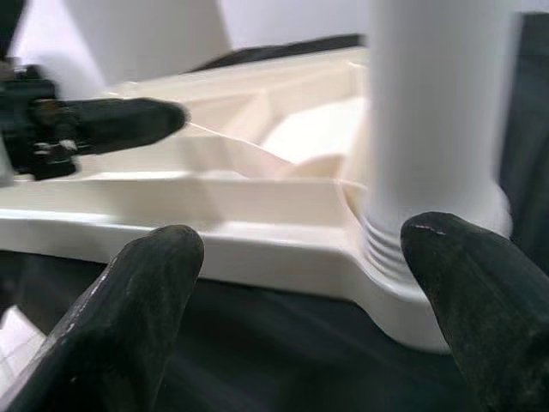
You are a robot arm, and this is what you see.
The range from the camera to pixel <294, 245> is 171 millimetres.
Between pixel <436, 241> and the threaded collar seen at <386, 245>, the object deeper in the scene is the threaded collar seen at <386, 245>.
In this image, the depth of pixel <248, 32> is roughly 862 millimetres.
The camera is separated from pixel <141, 324> by 62 millimetres.
The threaded collar seen at <386, 245> and pixel <141, 324> sit about 99 millimetres from each other.
By my estimate, pixel <482, 382> is 67 millimetres from the camera.
The scene depth at pixel <371, 272> is 148 millimetres.
